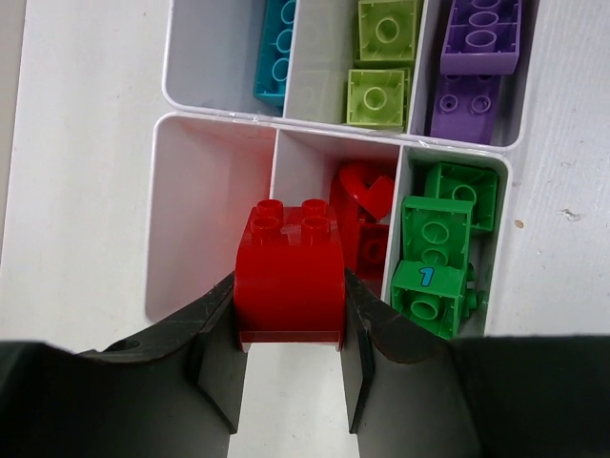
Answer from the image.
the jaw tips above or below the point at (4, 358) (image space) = above
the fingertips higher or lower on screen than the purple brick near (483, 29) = lower
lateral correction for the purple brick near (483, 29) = right
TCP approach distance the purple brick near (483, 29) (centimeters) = 10.3
